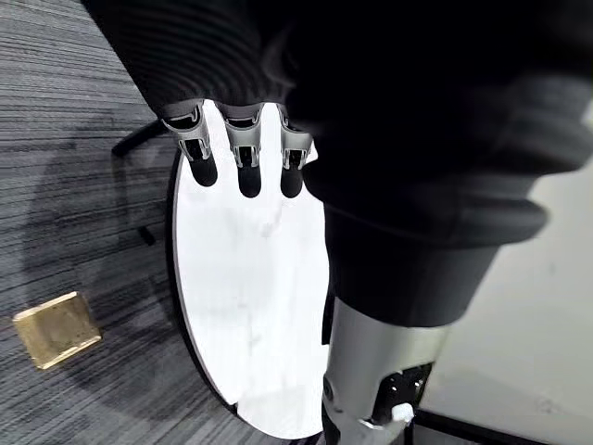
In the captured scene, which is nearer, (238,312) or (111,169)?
(238,312)

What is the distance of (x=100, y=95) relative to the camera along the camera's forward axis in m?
0.611

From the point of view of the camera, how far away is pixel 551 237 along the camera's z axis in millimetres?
773

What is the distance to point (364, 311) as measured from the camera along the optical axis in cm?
6.1

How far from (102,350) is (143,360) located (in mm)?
95

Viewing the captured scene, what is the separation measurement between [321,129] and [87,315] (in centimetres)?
71.0

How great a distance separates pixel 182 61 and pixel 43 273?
2.154 feet

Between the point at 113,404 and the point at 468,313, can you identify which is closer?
the point at 113,404

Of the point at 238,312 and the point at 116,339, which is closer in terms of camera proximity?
the point at 238,312

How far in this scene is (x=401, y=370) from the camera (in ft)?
0.199

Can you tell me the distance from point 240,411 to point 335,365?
0.378 m

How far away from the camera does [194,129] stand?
0.132 metres

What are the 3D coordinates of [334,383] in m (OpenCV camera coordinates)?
(0.008, 0.038, 0.070)

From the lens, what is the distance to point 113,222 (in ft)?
2.042

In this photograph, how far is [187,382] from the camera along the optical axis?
74.4cm

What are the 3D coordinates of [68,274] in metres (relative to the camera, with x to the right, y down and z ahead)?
(-0.464, 0.085, 0.554)

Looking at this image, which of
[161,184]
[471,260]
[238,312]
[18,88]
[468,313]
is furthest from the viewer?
[468,313]

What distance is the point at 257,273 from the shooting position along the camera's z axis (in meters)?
0.407

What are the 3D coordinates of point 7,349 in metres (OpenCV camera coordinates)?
(-0.512, 0.205, 0.479)

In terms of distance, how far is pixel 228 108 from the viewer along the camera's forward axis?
9.9 cm

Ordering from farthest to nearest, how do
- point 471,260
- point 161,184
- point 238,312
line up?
1. point 161,184
2. point 238,312
3. point 471,260

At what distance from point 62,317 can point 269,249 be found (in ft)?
1.483

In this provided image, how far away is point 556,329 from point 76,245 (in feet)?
4.181
